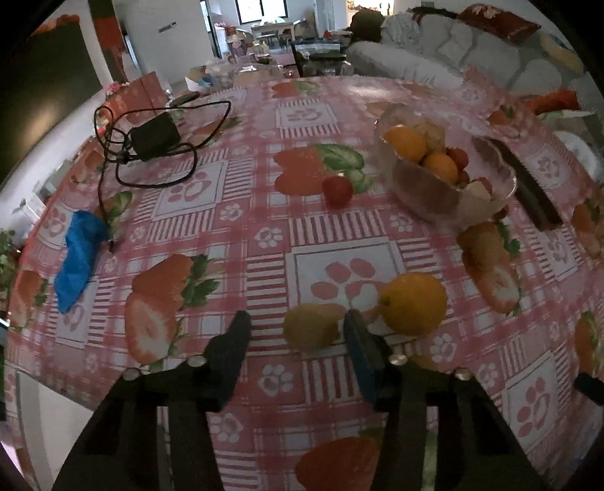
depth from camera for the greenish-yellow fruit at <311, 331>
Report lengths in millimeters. 104 millimeters from the camera.
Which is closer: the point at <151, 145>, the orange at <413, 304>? Should be the orange at <413, 304>.
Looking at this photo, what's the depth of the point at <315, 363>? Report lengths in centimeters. I'd estimate 11.3 centimeters.
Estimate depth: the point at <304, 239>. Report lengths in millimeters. Looks like 155 millimeters.
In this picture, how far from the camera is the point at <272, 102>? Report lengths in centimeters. Close to 29.6 centimeters.
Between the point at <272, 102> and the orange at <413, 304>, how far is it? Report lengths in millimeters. 338 millimeters
